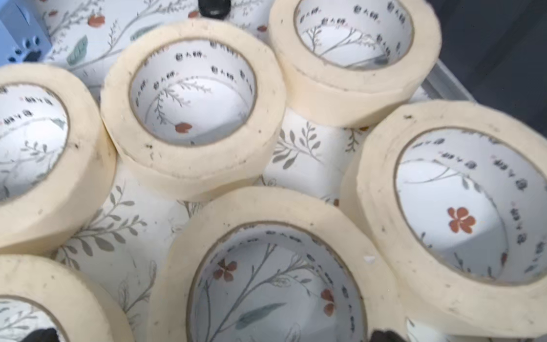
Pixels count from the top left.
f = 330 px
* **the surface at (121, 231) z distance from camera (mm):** 193
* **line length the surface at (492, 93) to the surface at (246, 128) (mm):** 227
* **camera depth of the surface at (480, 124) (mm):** 213
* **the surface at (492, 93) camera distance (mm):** 307
